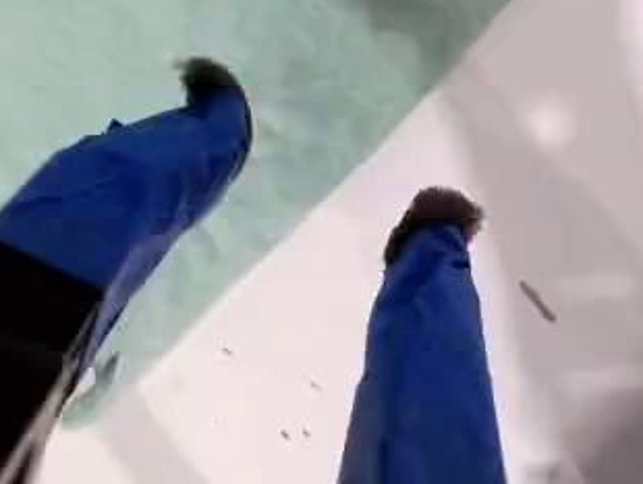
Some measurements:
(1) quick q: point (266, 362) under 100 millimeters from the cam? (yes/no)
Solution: No.
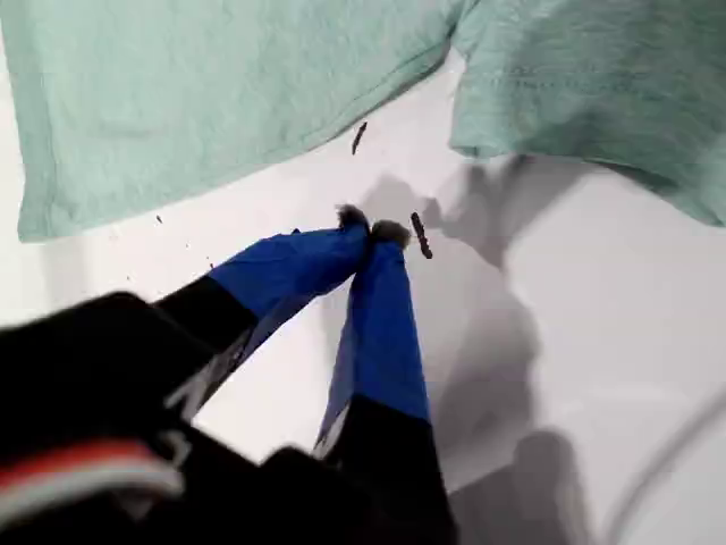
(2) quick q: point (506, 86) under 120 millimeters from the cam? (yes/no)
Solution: No.
